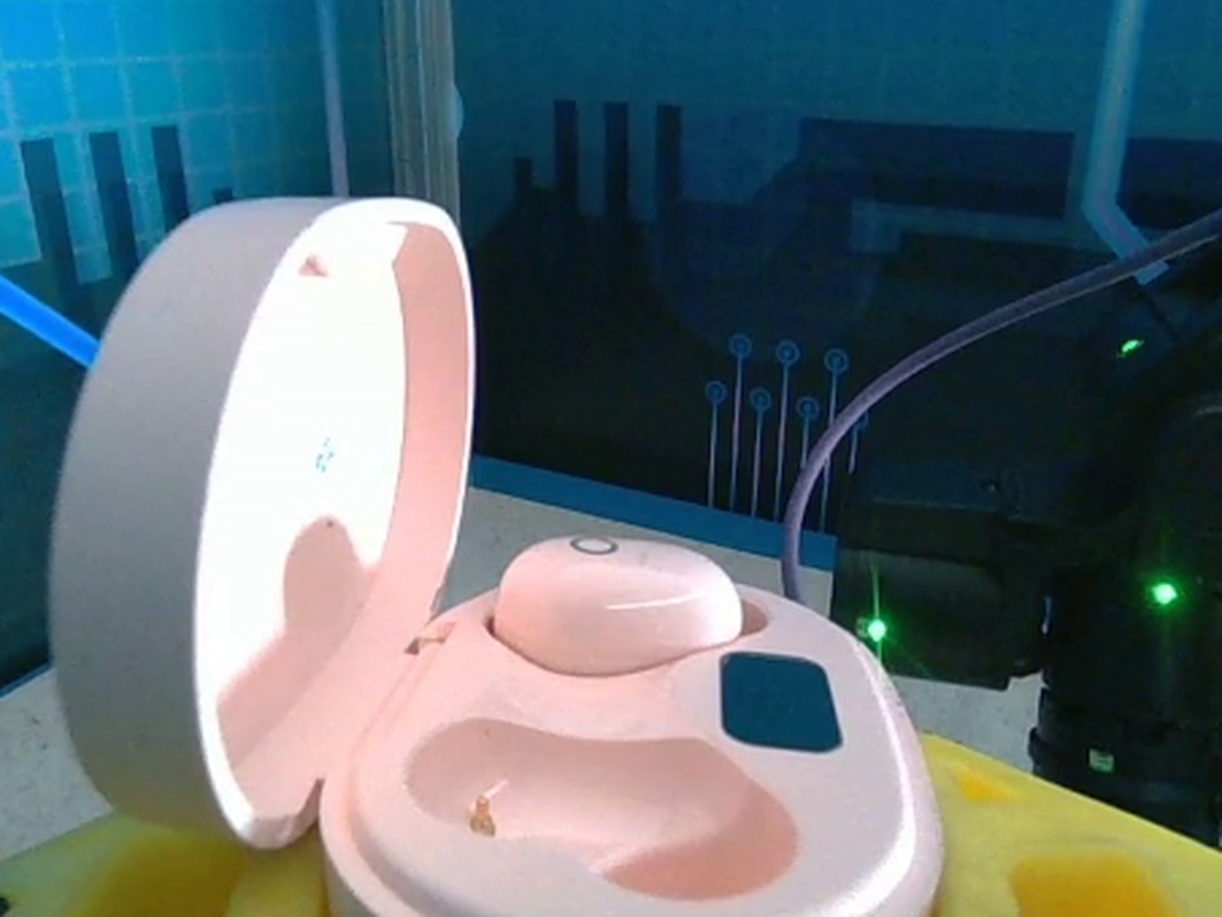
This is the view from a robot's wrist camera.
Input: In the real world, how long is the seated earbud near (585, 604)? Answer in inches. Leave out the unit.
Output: 0.8
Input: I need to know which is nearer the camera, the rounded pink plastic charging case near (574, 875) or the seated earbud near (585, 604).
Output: rounded pink plastic charging case
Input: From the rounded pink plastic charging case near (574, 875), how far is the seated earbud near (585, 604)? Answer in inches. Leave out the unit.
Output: 1.1
